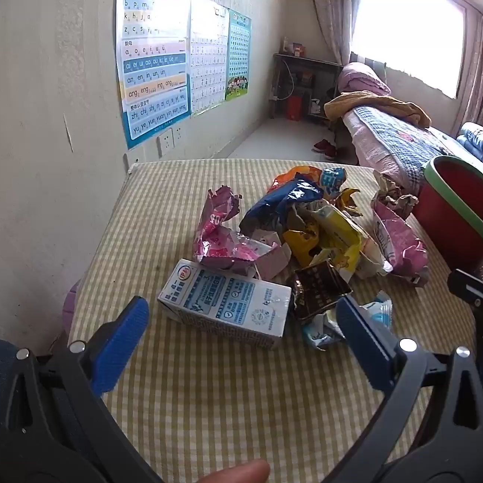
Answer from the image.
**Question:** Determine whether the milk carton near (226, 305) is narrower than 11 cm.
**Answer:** yes

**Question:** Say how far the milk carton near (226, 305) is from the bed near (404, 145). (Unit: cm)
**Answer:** 73.9 cm

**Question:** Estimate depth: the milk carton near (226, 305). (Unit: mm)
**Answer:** 186 mm

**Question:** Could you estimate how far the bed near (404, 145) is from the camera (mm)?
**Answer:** 561 mm

